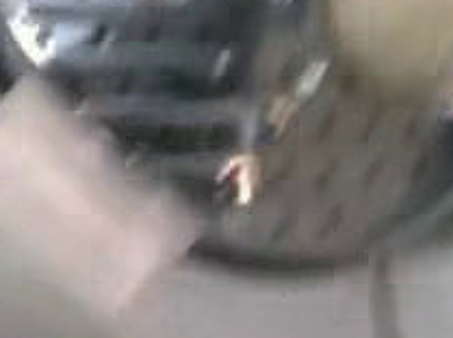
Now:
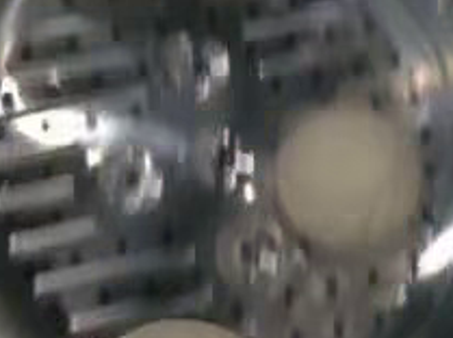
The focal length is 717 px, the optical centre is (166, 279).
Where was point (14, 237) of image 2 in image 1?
[33, 1]
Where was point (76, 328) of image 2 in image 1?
[90, 110]
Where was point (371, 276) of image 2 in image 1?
[415, 118]
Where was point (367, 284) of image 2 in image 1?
[410, 126]
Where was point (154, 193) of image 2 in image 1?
out of view
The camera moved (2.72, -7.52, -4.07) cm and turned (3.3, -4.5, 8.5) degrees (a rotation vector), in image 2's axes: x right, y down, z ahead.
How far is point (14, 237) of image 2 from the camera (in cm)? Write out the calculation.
Match in image 1: (33, 1)
Lens distortion: small
Corrected for the turn = (33, 1) rotated by (-3.3, 4.5, -8.5) degrees = (57, 68)
Parallax in y = 68 − 237 = -169 px
Pixels from centre = 68 − 279 = -211 px
Depth = (focal length × move down − pixels from centre × move ahead) ÷ parallax = (717 × (-7.52) − (-211) × (-4.07)) ÷ (-169) = (-5391.84 − 858.77) ÷ (-169) = -6250.61 ÷ (-169) = 37.0 cm
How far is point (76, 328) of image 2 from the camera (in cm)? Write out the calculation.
Match in image 1: (90, 110)
Lens distortion: small
Corrected for the turn = (90, 110) rotated by (-3.3, 4.5, -8.5) degrees = (126, 163)
Parallax in y = 163 − 328 = -165 px
Pixels from centre = 163 − 279 = -116 px
Depth = (focal length × move down − pixels from centre × move ahead) ÷ parallax = (717 × (-7.52) − (-116) × (-4.07)) ÷ (-165) = (-5391.84 − 472.12) ÷ (-165) = -5863.96 ÷ (-165) = 35.5 cm
